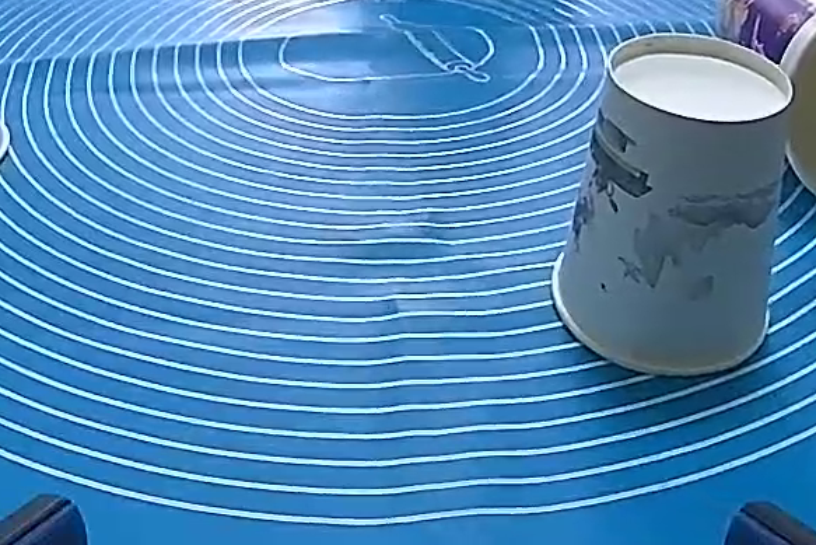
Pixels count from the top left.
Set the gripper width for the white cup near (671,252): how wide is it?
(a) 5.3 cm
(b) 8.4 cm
a
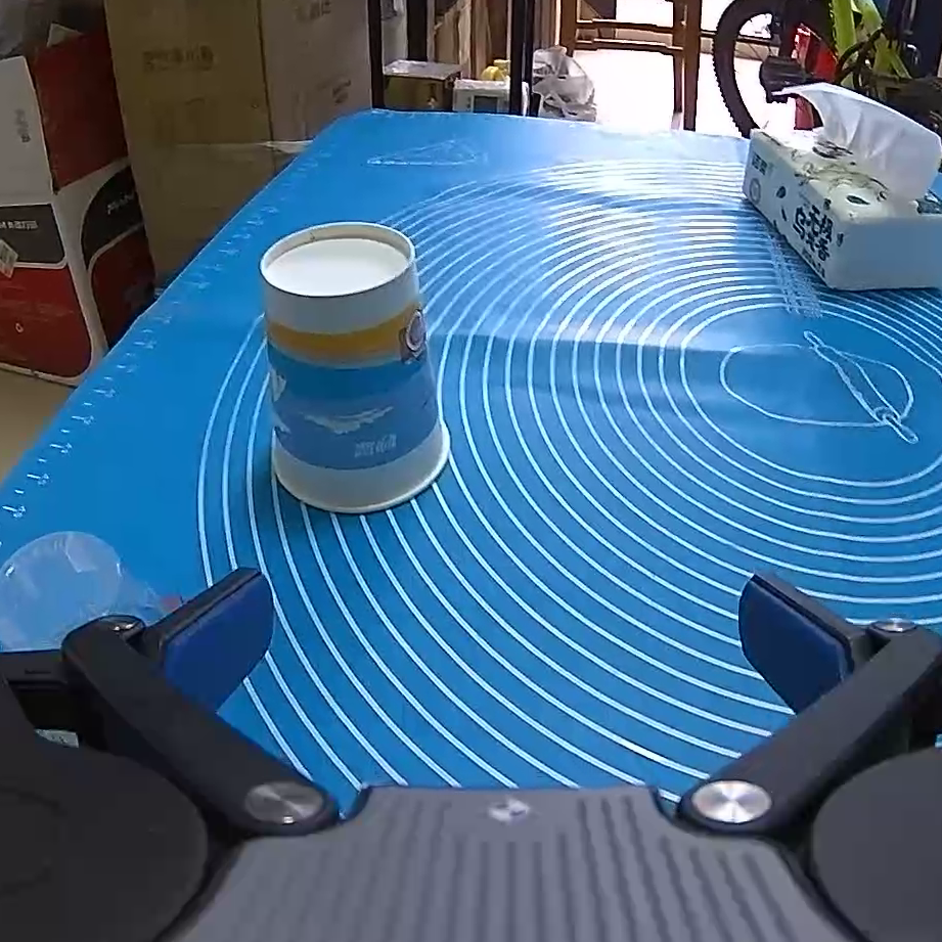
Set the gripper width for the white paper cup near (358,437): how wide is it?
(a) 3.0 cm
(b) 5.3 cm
b
